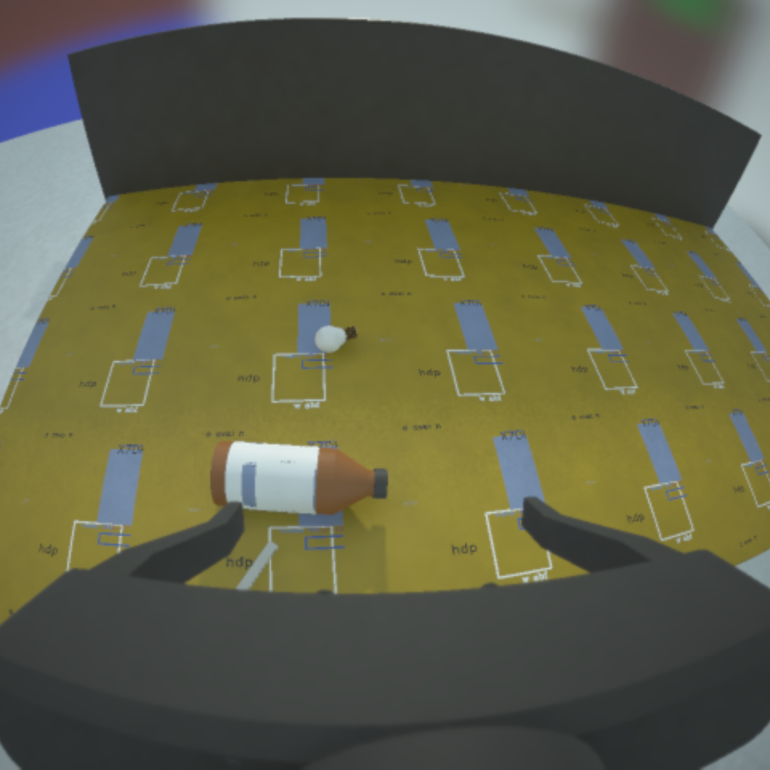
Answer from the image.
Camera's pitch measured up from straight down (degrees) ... 37
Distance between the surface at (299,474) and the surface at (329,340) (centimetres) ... 20
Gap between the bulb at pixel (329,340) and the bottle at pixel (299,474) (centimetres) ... 15
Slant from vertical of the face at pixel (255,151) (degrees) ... 0
